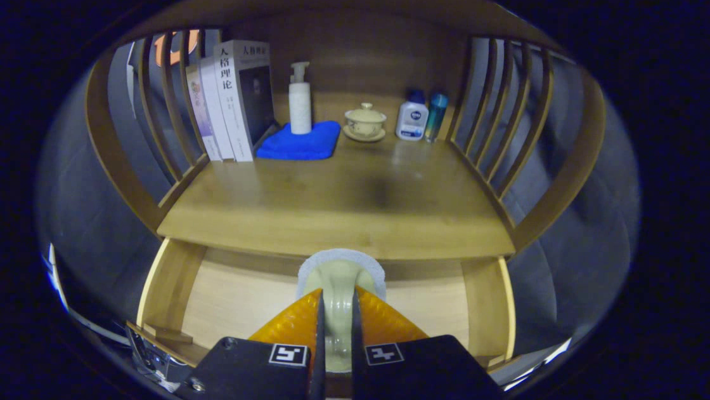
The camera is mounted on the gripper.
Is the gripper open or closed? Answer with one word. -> Closed
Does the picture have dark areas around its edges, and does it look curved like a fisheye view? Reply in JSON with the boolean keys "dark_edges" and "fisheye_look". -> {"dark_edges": true, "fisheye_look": true}
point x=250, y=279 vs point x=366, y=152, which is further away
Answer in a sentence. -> The farther one is point x=366, y=152.
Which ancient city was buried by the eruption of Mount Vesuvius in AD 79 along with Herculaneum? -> Pompeii
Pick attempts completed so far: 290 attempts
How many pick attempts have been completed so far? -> 290 attempts
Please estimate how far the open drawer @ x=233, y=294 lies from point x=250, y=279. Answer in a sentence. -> It comes to 1.7 in.
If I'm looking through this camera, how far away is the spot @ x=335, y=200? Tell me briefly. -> 10.4 in.
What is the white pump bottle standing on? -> a blue cloth
